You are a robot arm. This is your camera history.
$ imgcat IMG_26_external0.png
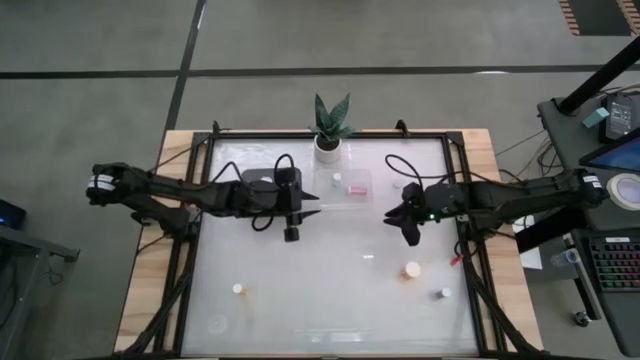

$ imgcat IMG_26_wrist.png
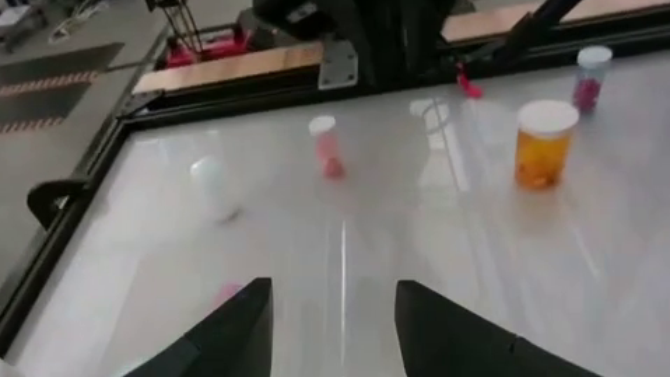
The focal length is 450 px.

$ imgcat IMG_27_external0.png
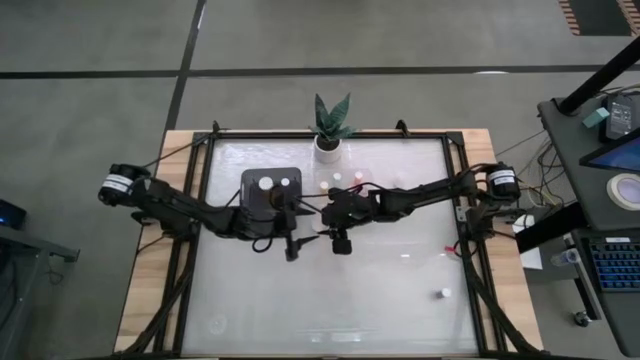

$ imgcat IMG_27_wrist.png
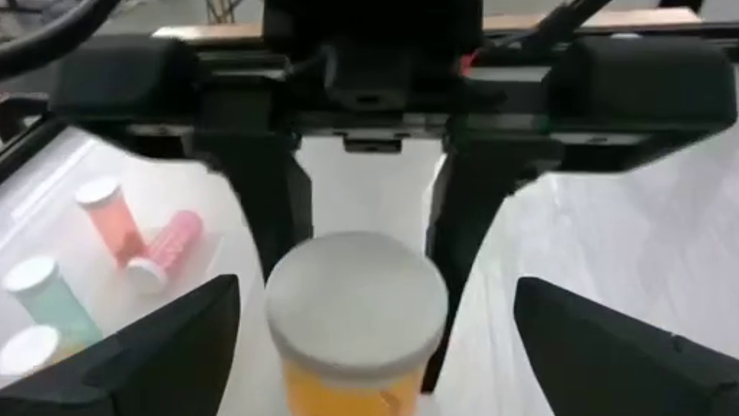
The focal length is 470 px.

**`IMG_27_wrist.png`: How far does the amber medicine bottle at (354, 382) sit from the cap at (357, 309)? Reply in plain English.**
Straight line: 0.6 in.

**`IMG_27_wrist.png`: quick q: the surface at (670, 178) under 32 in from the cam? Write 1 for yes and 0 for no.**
1

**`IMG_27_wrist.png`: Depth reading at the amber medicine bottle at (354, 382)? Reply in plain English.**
Roughly 3.9 in from the viewpoint.

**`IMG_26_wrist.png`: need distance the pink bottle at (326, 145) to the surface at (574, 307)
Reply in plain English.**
roughly 9.9 in

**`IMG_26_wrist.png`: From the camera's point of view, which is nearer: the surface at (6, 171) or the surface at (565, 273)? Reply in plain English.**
The surface at (565, 273), I think.

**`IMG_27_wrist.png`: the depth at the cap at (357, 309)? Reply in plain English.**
4.2 in.

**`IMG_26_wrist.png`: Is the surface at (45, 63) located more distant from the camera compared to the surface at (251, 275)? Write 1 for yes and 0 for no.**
1

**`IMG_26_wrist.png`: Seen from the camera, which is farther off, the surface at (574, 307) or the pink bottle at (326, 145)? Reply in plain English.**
Probably the pink bottle at (326, 145).

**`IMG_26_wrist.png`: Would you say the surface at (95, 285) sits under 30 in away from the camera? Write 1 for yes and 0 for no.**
1

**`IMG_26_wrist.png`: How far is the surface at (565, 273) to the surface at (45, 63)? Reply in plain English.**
I'd say 142.3 in.

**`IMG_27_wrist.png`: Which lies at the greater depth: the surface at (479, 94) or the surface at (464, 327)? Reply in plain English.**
It's the surface at (464, 327).

